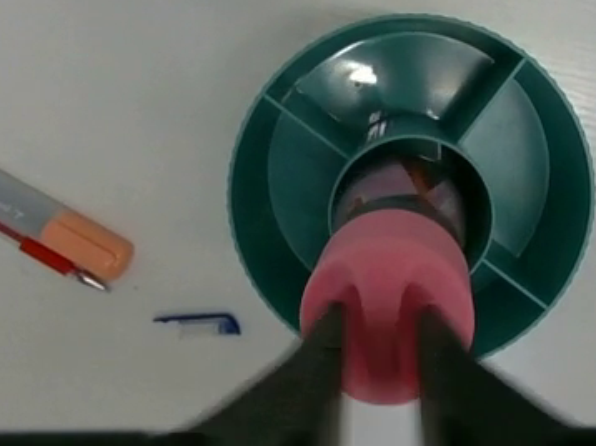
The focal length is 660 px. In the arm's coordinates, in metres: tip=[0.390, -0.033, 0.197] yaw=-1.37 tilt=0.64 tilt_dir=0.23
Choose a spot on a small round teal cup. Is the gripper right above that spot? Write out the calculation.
Small round teal cup: pixel (248, 172)
Spot straight below the gripper: (381, 316)
Gap right in the picture ≈ -0.060 m
Gap up in the picture ≈ 0.013 m
Picture right, in the arm's axes = (cos(yaw), sin(yaw)) = (cos(-1.37), sin(-1.37)) = (0.199, -0.980)
Picture up, in the arm's axes = (-sin(yaw), cos(yaw)) = (0.980, 0.199)
Move = gap right * picture right + gap up * picture up = -0.060 * (0.199, -0.980) + 0.013 * (0.980, 0.199) = (0.001, 0.061) m
New position = tip + move = (0.390, -0.033) + (0.001, 0.061) = (0.391, 0.028) m
Distance to move = sqrt(0.001^2 + 0.061^2) = 0.061 m
Lined up (within 0.02 m)? 0.061 >= 0.02, so no
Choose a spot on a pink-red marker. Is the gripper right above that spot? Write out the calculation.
Pink-red marker: pixel (385, 272)
Spot straight below the gripper: (381, 316)
Gap right in the picture ≈ 0.000 m
Gap up in the picture ≈ 0.012 m
Picture right, in the arm's axes = (cos(yaw), sin(yaw)) = (cos(-1.37), sin(-1.37)) = (0.199, -0.980)
Picture up, in the arm's axes = (-sin(yaw), cos(yaw)) = (0.980, 0.199)
Move = gap right * picture right + gap up * picture up = 0.000 * (0.199, -0.980) + 0.012 * (0.980, 0.199) = (0.012, 0.002) m
New position = tip + move = (0.390, -0.033) + (0.012, 0.002) = (0.402, -0.031) m
Distance to move = sqrt(0.012^2 + 0.002^2) = 0.012 m
Lined up (within 0.02 m)? 0.012 < 0.02, so yes
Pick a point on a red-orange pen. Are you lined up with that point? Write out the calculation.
Red-orange pen: pixel (15, 213)
Spot straight below the gripper: (381, 316)
Gap right in the picture ≈ -0.210 m
Gap up in the picture ≈ -0.020 m (measured in the arm's xy plane; from this camera angle, the point appears above the landing spot)
Picture right, in the arm's axes = (cos(yaw), sin(yaw)) = (cos(-1.37), sin(-1.37)) = (0.199, -0.980)
Picture up, in the arm's axes = (-sin(yaw), cos(yaw)) = (0.980, 0.199)
Move = gap right * picture right + gap up * picture up = -0.210 * (0.199, -0.980) + (-0.020) * (0.980, 0.199) = (-0.061, 0.202) m
New position = tip + move = (0.390, -0.033) + (-0.061, 0.202) = (0.329, 0.169) m
Distance to move = sqrt((-0.061)^2 + 0.202^2) = 0.211 m
Lined up (within 0.02 m)? 0.211 >= 0.02, so no
